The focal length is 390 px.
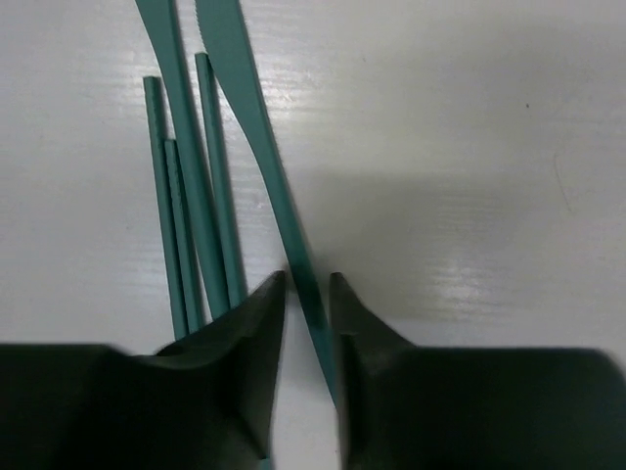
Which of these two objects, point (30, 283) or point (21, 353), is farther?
point (30, 283)

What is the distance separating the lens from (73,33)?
12.8 cm

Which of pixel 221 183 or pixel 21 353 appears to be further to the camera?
pixel 221 183

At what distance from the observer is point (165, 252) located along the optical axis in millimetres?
149

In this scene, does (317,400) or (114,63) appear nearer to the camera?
(114,63)

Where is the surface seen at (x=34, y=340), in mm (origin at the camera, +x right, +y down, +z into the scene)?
(-129, 49, 171)

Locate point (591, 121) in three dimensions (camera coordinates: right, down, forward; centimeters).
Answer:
(8.7, -3.6, 12.3)

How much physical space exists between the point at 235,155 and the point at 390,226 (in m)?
0.061

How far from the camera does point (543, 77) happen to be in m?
0.120

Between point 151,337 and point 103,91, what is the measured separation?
100 millimetres

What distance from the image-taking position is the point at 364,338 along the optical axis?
83 millimetres

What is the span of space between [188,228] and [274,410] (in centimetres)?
9.0

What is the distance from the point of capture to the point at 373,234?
14.2 centimetres

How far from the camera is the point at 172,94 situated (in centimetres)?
13.0

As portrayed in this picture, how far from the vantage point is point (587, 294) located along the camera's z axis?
14.2 cm

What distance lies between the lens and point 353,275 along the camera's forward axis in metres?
0.147

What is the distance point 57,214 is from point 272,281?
9.3 cm

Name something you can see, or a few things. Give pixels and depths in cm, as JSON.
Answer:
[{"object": "knife", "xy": [256, 128], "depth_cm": 13.2}]
